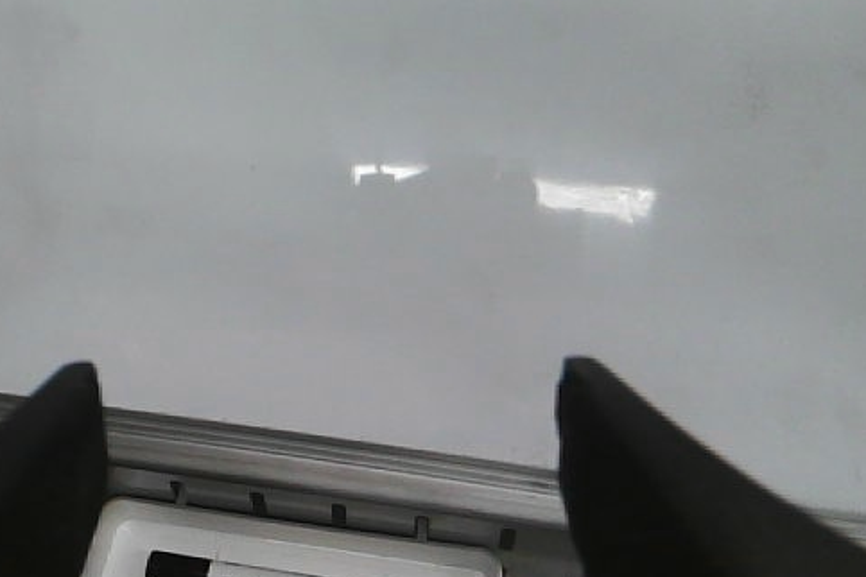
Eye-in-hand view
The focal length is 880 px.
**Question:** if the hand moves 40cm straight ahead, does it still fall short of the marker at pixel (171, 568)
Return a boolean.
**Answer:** false

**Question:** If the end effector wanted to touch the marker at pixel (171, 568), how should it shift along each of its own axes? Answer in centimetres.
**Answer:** left: 7.9cm / down: 25.8cm / forward: 24.0cm

